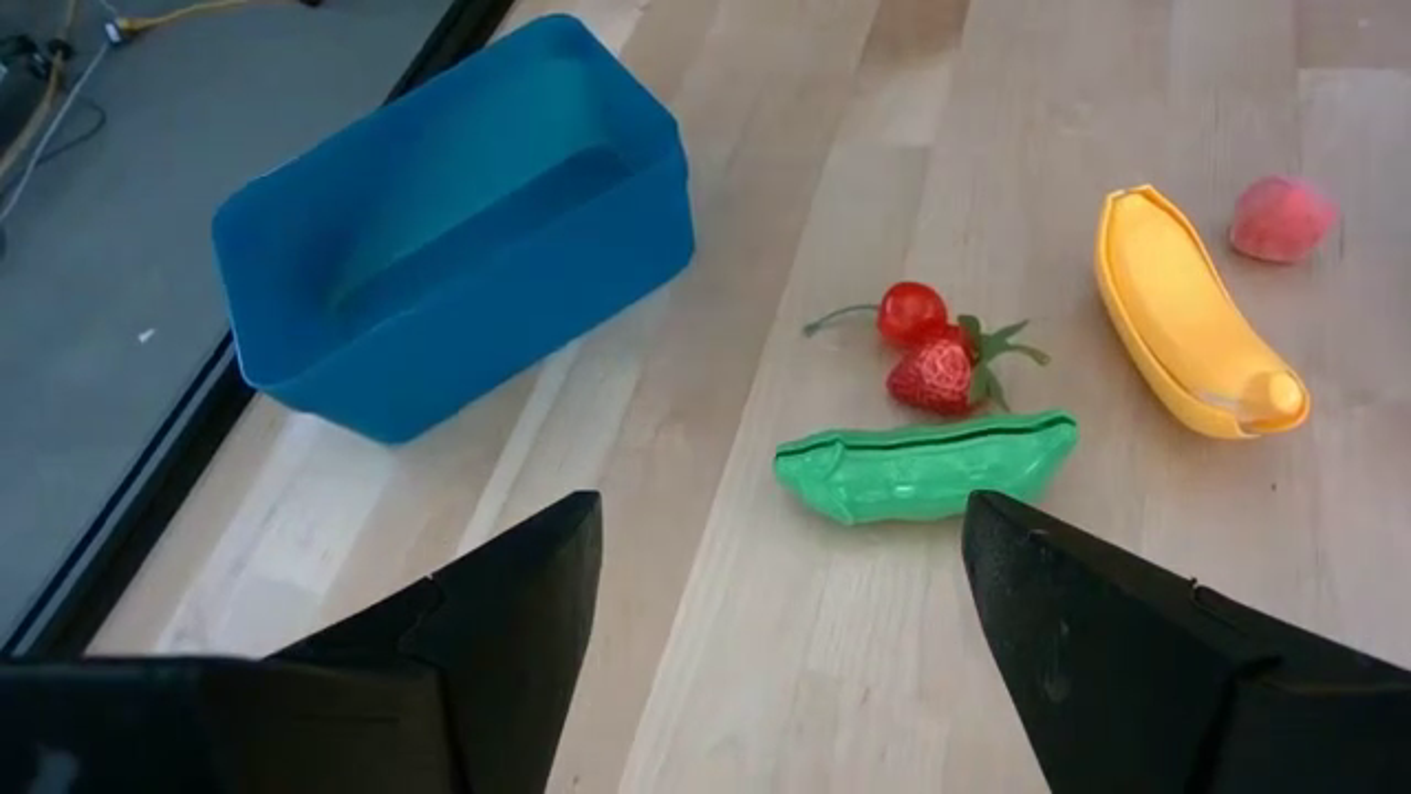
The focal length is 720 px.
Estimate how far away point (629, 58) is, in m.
0.41
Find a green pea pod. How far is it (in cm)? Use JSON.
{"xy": [869, 475], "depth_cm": 22.3}
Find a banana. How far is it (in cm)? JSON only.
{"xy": [1218, 373], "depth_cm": 20.7}
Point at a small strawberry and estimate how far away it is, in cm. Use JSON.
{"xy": [942, 382], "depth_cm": 23.8}
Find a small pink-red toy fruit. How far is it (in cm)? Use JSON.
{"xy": [1286, 217], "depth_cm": 24.3}
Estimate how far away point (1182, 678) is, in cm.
6.0
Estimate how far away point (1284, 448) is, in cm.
22.4
